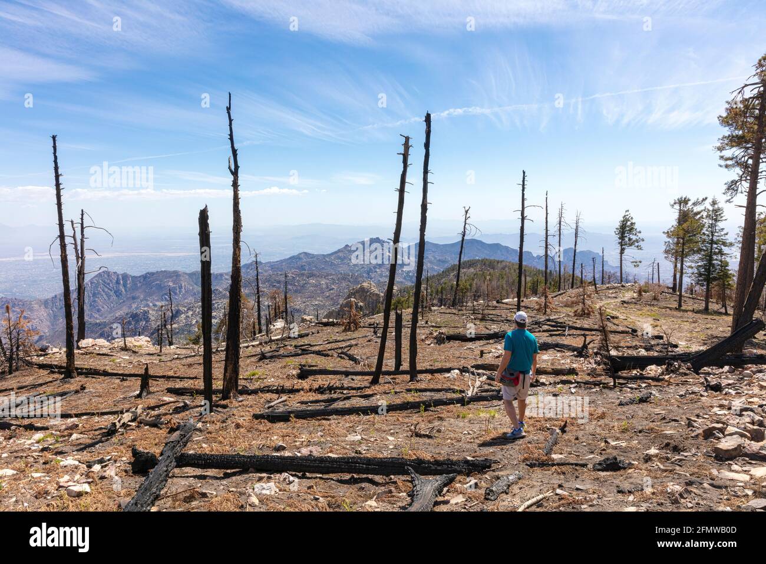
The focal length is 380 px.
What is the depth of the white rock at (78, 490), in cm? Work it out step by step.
Opposite edges: (65, 491), (90, 489)
Real size: about 41.1 cm
Apparent size = sqrt((90 - 65)^2 + (491 - 489)^2) = 25 px
Depth = focal length * real size / apparent size = 380 * 41.1 / 25 = 624.7 cm
